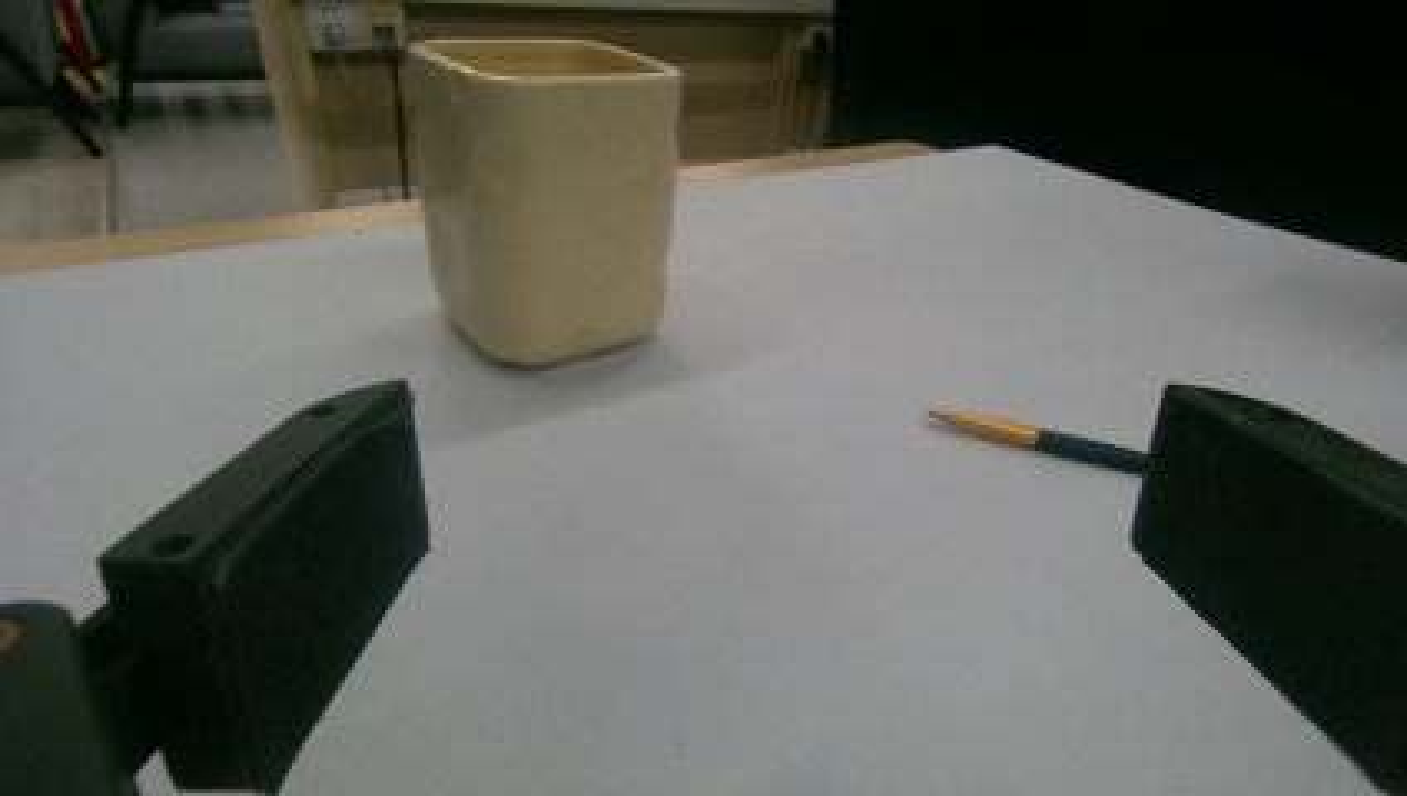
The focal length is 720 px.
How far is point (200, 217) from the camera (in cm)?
222.0
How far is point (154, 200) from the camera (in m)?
2.314
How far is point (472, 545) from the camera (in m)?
0.211
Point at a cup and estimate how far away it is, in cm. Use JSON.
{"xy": [545, 114], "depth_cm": 23.5}
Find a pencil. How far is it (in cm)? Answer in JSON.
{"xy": [1076, 449], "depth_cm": 27.0}
